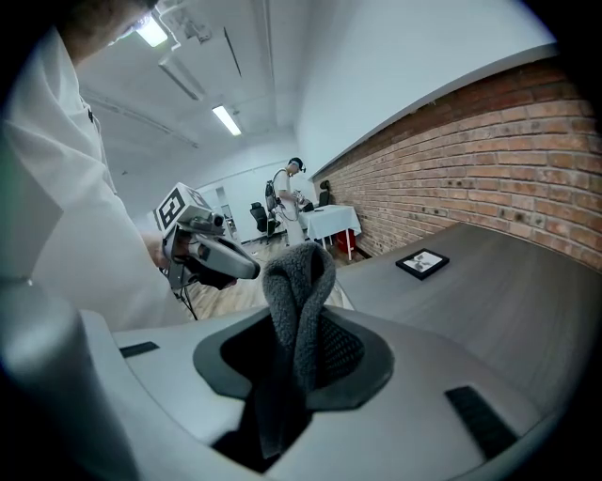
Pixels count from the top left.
camera to the folded grey cloth @ (298, 302) distance pls
Answer in cm.
=> 8.8cm
the depth at pixel (179, 281) (cm)?
=> 18.1cm
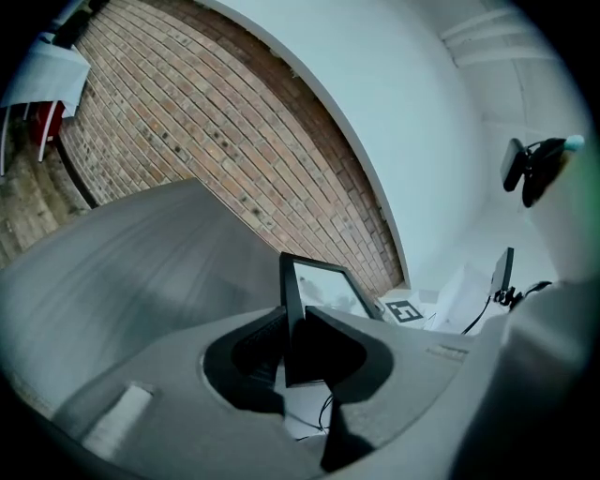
camera to the brick wall @ (233, 160) distance pls
Answer in cm.
=> 60.0cm
the depth at pixel (427, 198) (cm)?
=> 73.4cm
